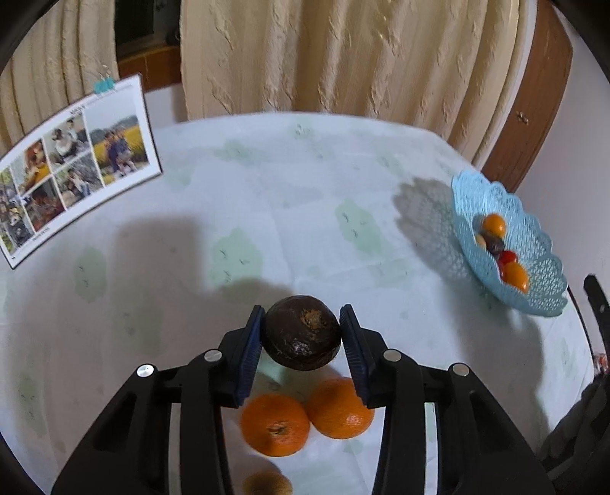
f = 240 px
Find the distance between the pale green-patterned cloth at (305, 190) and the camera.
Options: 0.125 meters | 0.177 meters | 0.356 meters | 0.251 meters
0.251 meters
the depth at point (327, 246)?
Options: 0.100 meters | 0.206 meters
0.206 meters
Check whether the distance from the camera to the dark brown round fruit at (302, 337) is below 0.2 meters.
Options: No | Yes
Yes
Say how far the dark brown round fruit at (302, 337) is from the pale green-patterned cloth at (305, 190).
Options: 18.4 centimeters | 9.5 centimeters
18.4 centimeters
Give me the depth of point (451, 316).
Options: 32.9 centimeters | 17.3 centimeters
17.3 centimeters
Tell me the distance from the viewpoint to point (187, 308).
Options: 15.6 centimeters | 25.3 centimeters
15.6 centimeters
